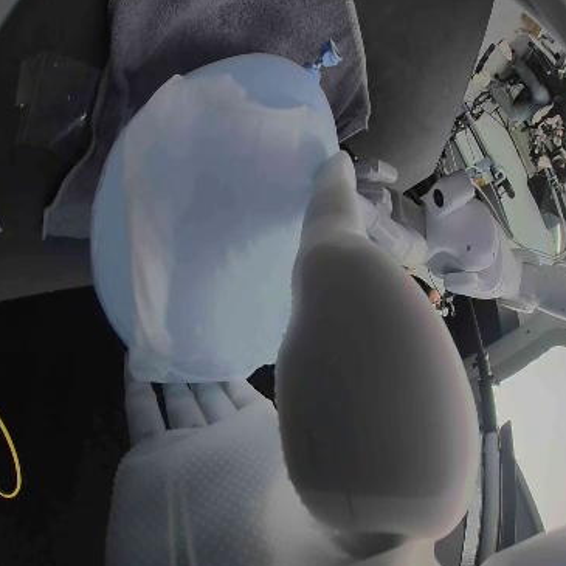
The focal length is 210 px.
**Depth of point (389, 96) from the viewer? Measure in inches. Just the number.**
8.5

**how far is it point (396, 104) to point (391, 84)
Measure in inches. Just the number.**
1.7

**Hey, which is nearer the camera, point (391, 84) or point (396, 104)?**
point (391, 84)

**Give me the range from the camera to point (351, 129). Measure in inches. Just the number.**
9.7

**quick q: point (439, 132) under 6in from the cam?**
No.

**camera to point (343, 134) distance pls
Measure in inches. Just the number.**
9.8

